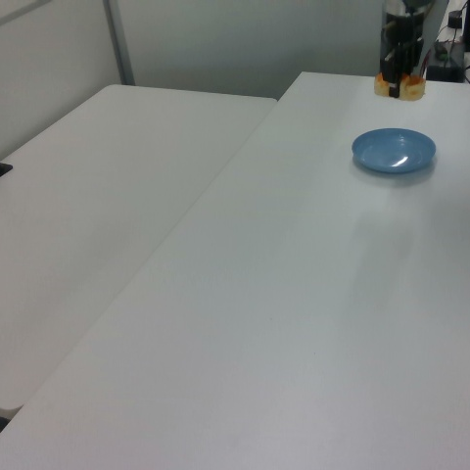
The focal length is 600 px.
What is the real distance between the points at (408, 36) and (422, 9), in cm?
5.7
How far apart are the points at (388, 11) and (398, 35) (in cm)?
5.3
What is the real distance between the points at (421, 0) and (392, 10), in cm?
14.9
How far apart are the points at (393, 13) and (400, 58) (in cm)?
10.1
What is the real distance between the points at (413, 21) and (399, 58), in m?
0.082
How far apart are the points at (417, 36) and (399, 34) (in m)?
0.039
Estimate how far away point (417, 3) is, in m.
1.053
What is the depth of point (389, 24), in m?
1.219
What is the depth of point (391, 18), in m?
1.214
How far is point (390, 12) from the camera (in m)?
1.192
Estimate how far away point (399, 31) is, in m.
1.208
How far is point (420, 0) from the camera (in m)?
1.043
